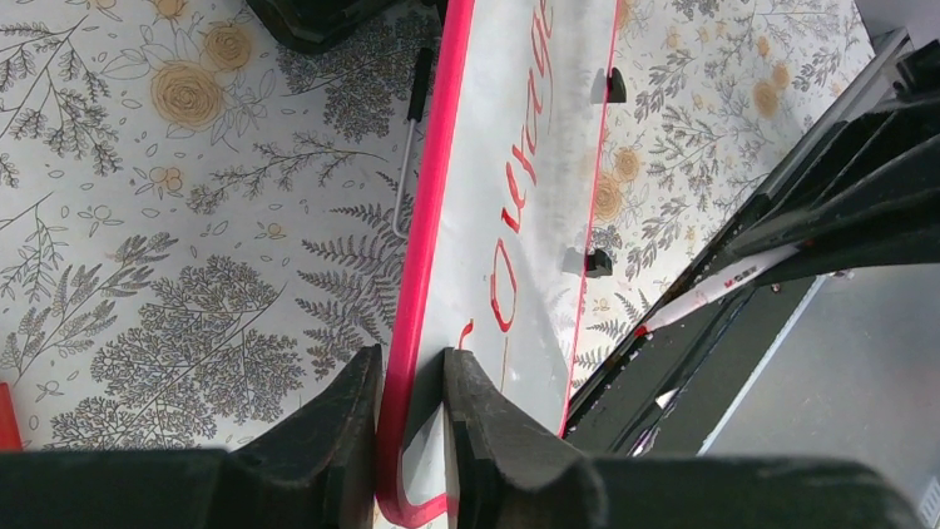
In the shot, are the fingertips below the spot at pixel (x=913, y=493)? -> No.
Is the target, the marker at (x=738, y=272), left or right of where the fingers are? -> For the marker at (x=738, y=272), it's right.
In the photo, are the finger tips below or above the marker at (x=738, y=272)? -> In the photo, the finger tips are below the marker at (x=738, y=272).
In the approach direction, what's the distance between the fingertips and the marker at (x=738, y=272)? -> Something like 3.1 in.
